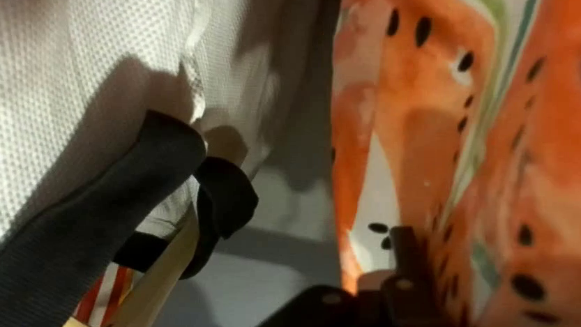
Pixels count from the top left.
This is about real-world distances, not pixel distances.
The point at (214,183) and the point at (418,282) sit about 0.174 metres from each other.
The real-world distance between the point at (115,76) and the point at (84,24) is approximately 0.023 metres.
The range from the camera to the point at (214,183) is 0.281 metres.
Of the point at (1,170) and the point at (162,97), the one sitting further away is the point at (162,97).
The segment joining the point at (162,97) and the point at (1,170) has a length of 0.091 metres.
